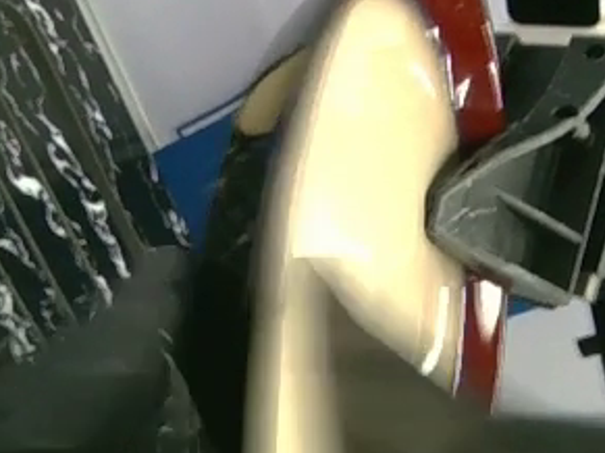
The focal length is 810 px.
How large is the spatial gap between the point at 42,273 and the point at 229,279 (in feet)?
1.618

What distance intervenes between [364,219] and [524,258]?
10.1 centimetres

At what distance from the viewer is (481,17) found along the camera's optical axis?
0.246 m

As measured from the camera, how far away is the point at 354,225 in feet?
0.680

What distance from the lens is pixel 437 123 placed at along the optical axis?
0.252m

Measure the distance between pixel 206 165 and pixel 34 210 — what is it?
0.687 ft

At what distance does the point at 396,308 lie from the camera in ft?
0.756

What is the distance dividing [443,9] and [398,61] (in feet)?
0.086

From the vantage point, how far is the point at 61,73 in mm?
664

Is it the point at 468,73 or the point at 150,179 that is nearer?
the point at 468,73

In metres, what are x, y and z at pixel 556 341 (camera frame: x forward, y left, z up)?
(0.108, -0.032, -0.015)

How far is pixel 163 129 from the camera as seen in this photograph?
795 mm

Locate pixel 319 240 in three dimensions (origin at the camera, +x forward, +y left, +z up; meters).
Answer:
(0.188, -0.004, -0.003)

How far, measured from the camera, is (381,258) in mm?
222

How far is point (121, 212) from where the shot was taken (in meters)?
0.691

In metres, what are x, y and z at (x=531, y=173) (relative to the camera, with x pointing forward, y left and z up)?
(0.286, -0.079, 0.019)

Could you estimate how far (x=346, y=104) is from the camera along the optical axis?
0.197 m

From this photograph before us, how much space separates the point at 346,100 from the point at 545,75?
0.142 meters

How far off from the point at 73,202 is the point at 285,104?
1.779 ft
